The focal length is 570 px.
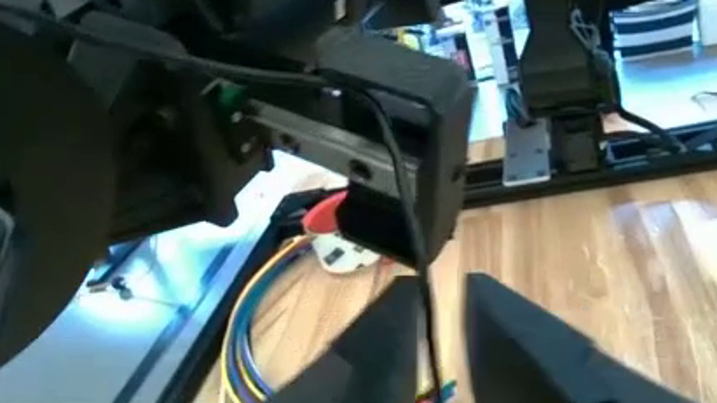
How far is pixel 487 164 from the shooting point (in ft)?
2.200

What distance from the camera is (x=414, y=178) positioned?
12.7cm

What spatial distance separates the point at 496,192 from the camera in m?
0.621

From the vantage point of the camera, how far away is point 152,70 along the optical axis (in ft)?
0.437

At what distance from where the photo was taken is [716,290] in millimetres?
419

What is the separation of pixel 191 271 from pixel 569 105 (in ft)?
7.641

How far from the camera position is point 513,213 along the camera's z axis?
0.600 meters

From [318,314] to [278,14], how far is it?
16.77 inches

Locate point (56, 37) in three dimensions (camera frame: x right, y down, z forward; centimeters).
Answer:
(-7.4, -4.0, 14.1)

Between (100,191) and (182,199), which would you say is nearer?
(100,191)

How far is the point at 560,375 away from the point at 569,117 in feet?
1.843

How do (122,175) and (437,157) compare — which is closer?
(437,157)

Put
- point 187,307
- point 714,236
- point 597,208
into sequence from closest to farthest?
point 714,236 < point 597,208 < point 187,307

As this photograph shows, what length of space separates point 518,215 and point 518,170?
6.2 centimetres

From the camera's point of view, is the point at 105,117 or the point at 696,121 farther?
the point at 696,121

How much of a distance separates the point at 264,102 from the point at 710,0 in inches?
120.30

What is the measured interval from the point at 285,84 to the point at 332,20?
0.054 metres

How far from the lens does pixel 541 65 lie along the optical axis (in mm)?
532

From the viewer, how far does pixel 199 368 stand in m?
0.527

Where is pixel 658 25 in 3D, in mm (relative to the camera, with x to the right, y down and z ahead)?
(1486, -872, 2738)

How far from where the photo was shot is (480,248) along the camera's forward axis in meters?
0.565

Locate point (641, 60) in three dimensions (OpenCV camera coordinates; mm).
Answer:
(1452, -726, 2845)

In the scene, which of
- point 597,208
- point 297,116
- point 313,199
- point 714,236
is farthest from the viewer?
point 313,199
